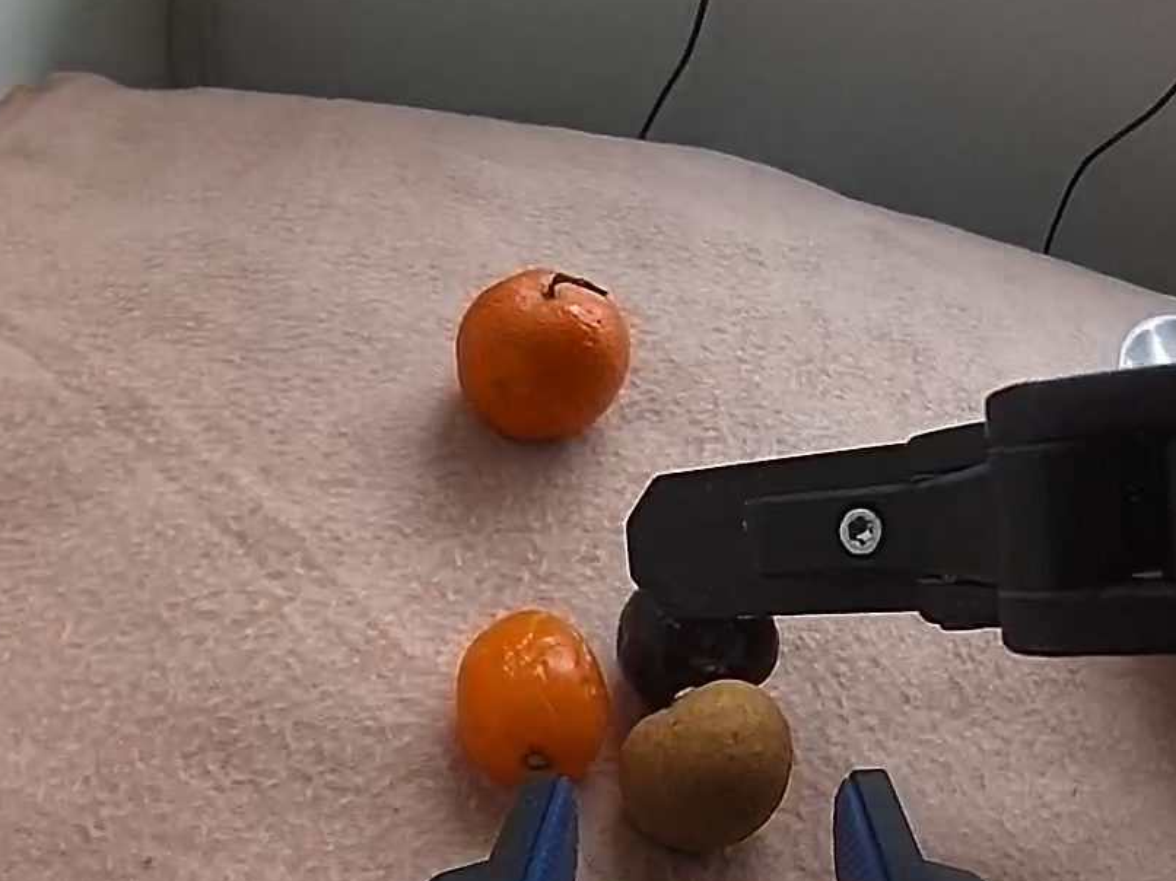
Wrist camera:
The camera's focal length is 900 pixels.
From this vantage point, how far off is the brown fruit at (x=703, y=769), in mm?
127 millimetres
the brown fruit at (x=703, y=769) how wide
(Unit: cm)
2.7 centimetres
